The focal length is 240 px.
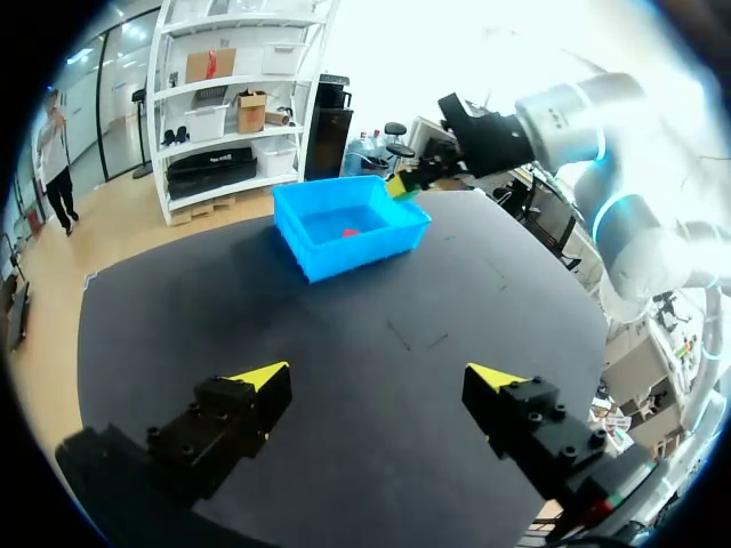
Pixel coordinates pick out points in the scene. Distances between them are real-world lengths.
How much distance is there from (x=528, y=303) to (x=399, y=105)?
2.51m

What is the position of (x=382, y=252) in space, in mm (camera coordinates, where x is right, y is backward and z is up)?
(9, -391, 43)

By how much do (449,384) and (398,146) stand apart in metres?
2.39

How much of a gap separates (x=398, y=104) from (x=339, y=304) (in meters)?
2.57

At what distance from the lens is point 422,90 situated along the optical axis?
6.742 ft

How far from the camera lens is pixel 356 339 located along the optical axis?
0.29 meters

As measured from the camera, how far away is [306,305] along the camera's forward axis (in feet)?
1.01

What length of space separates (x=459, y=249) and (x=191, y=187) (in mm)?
1723

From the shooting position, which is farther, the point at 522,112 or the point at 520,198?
the point at 520,198

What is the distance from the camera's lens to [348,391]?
0.811ft

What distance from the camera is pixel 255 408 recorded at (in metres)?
0.07

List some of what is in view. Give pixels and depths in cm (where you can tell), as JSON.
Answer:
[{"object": "red cube", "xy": [351, 232]}, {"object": "box", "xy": [355, 255], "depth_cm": 34.9}, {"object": "green cube", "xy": [408, 195]}]

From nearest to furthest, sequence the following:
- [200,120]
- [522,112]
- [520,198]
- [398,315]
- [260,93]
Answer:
[522,112], [398,315], [200,120], [260,93], [520,198]

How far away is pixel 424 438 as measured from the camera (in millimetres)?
224

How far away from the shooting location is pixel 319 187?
1.320 feet

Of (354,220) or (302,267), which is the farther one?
(354,220)

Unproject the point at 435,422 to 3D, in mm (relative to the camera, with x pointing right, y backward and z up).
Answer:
(70, -240, -169)

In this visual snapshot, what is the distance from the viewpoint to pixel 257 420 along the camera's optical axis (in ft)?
0.23
